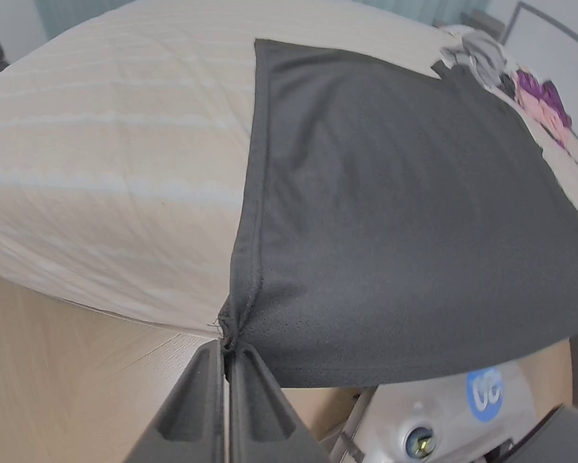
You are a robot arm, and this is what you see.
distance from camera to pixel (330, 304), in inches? about 5.6 inches
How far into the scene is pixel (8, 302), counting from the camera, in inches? about 14.0 inches
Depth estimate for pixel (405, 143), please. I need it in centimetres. about 24.1 centimetres
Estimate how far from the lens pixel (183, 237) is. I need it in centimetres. about 17.5 centimetres
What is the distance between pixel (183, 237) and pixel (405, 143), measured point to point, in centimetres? about 23.3 centimetres
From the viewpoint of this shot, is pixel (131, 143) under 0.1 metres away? no
